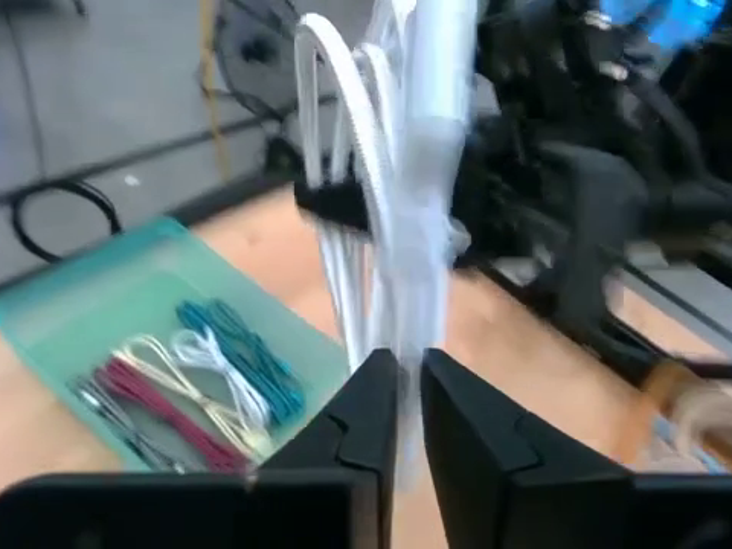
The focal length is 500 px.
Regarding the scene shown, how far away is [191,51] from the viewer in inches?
109.63

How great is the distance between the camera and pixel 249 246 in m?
0.613

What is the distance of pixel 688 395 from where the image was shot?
57.0cm

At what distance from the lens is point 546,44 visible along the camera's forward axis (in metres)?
0.200

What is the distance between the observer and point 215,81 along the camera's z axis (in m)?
2.607

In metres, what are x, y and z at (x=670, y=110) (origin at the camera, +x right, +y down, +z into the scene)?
(0.123, -0.067, 0.201)

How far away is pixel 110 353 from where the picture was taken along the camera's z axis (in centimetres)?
46.4

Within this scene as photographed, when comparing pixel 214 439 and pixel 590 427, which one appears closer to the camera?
pixel 214 439

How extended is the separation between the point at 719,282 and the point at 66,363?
958mm

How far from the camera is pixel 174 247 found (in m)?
0.536

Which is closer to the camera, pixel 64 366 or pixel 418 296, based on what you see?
pixel 418 296

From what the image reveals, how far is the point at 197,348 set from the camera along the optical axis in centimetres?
47.0

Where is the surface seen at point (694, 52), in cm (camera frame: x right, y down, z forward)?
(12.7, -8.6, 19.1)

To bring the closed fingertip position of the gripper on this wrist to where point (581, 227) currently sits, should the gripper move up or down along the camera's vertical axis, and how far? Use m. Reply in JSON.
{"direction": "up", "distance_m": 0.035}

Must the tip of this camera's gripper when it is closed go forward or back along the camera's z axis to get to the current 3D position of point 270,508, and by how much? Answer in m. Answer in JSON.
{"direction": "back", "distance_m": 0.074}

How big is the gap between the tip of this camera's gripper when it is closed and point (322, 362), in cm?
37.2

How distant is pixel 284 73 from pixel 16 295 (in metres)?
2.064

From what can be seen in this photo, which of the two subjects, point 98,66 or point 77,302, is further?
point 98,66

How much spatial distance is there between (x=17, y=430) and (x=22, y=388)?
0.131 ft

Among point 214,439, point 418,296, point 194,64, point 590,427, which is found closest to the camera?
point 418,296

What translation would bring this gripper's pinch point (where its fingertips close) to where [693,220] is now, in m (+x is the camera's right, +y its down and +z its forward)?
(0.124, -0.042, 0.091)

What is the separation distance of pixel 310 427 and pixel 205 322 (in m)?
0.455

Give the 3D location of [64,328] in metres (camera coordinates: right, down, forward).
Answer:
(-0.290, 0.052, 0.467)

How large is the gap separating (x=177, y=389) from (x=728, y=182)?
1.415 ft

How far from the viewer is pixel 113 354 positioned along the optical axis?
1.503ft

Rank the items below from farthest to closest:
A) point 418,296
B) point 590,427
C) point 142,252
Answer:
point 590,427, point 142,252, point 418,296

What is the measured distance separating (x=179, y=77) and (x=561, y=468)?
2.882 m
